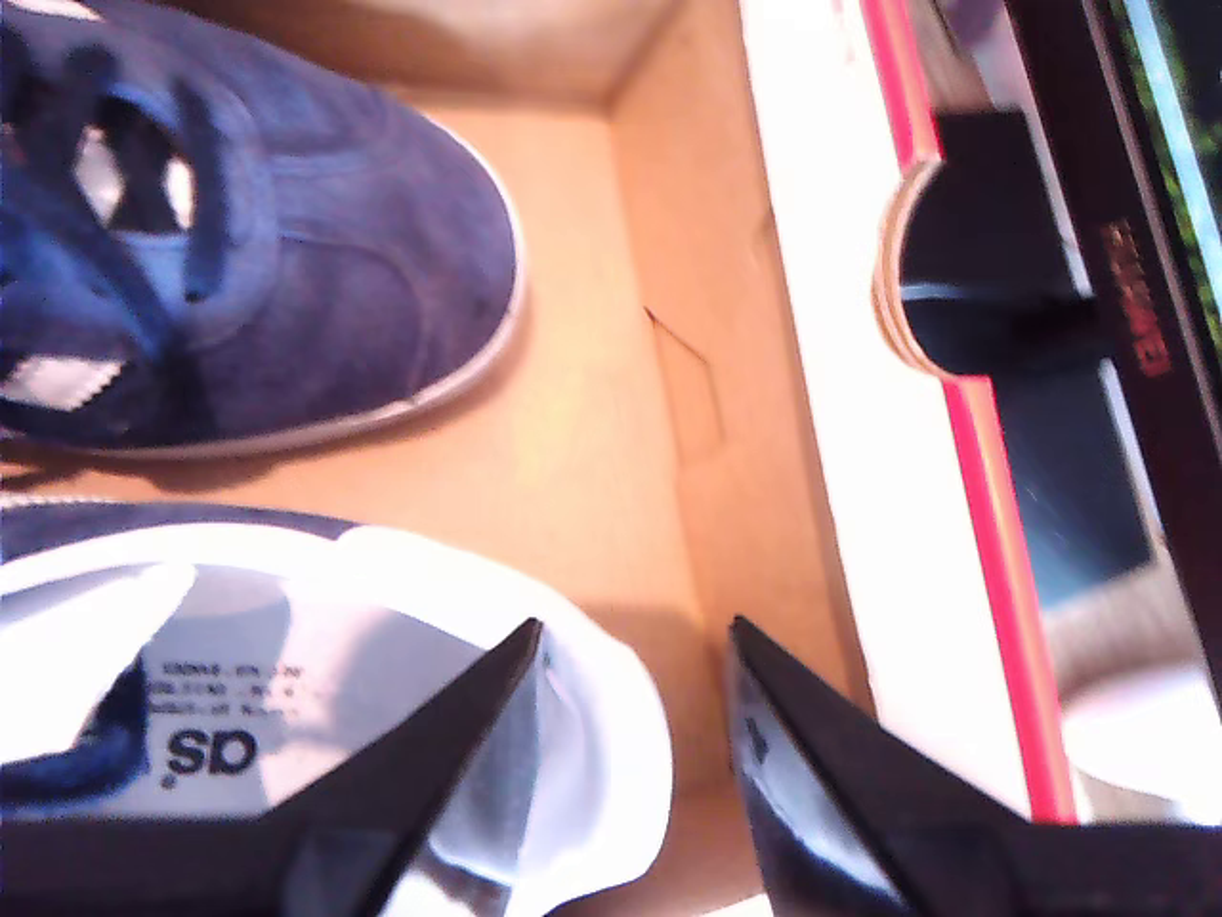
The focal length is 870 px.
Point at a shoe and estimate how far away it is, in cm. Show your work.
Position in the image: (256, 258)
Edge pixels: (261, 42), (261, 449)
Size in the image = 449 - 42 = 407 px
Physical size ≈ 8.1 cm
Depth = focal length * physical size / size in the image = 870 * 8.1 / 407 = 17.3 cm
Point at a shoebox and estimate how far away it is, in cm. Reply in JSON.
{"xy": [701, 444], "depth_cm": 23.2}
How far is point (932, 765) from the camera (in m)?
0.088
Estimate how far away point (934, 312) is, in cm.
16.1
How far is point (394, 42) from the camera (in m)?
0.217
